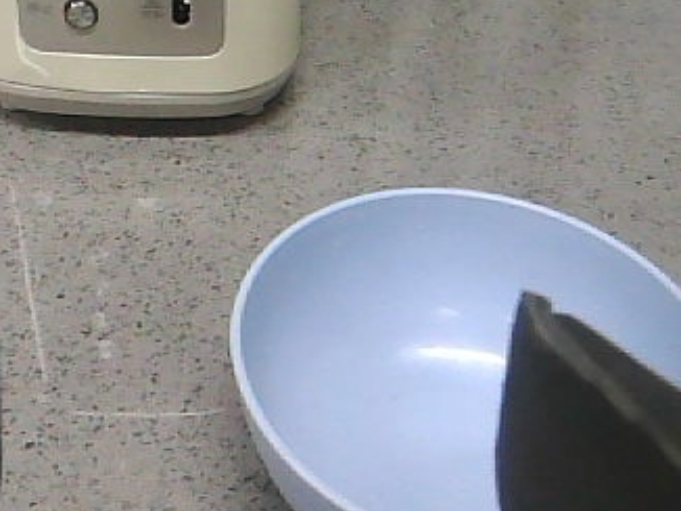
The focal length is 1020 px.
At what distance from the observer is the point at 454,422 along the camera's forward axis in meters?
0.333

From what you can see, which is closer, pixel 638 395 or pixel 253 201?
pixel 638 395

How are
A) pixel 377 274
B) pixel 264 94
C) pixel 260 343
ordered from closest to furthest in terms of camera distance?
pixel 260 343
pixel 377 274
pixel 264 94

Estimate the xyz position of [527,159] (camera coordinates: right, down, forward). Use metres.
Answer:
(0.081, -0.042, 0.453)

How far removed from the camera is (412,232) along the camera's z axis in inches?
13.41

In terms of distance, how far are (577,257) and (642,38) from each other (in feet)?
0.829

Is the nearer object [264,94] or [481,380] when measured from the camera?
[481,380]

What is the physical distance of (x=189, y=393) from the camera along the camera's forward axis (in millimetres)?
338

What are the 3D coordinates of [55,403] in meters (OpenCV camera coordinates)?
(-0.091, 0.047, 0.329)

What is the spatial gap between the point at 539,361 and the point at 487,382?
0.244 m

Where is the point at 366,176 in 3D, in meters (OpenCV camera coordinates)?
(0.011, -0.034, 0.435)

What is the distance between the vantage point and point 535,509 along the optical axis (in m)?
0.105

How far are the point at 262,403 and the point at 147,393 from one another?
56 millimetres

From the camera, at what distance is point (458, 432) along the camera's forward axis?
33.1 centimetres

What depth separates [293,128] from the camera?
45.7cm

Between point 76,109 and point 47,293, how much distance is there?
0.321 feet

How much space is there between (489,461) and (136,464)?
106 mm

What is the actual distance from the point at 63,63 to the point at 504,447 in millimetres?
338

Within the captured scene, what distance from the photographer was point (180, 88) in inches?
16.58

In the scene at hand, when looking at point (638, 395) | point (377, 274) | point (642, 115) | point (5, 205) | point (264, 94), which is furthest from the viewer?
point (642, 115)

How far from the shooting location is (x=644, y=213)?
42.9 cm

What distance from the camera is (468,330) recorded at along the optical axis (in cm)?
35.0

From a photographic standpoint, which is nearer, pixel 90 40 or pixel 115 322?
pixel 115 322
